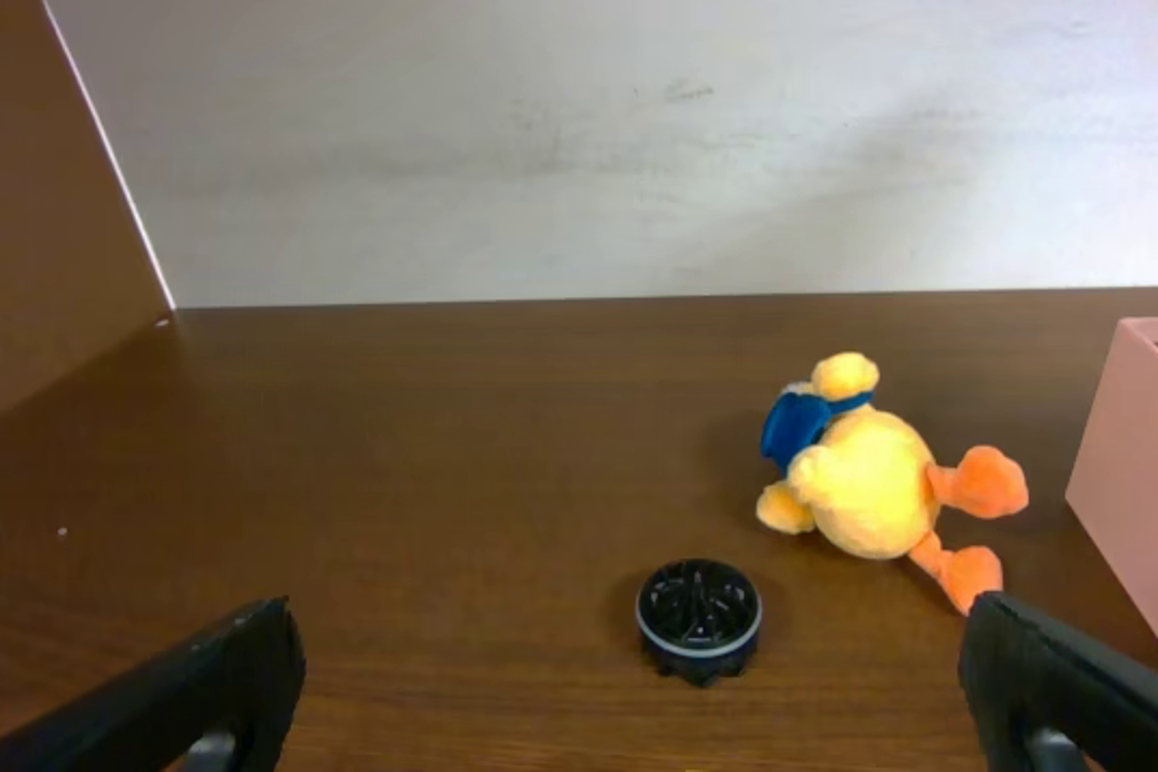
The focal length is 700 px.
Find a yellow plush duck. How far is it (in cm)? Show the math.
Pixel: (865, 488)
Endpoints: (768, 419), (984, 516)
Apparent size = sqrt((984 - 768)**2 + (516 - 419)**2) = 237 px
Physical size ~ 10.8 cm
Depth = focal length * physical size / apparent size = 700 * 10.8 / 237 = 31.9 cm
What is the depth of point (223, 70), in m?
0.568
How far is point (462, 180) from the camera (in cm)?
59.2
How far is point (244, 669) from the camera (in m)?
0.082
